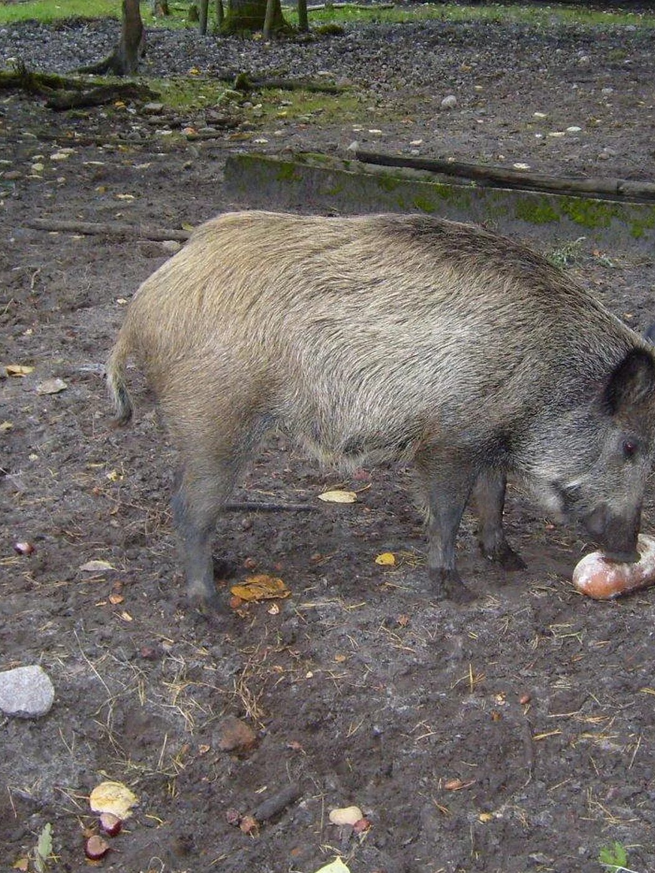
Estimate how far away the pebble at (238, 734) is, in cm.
286.9
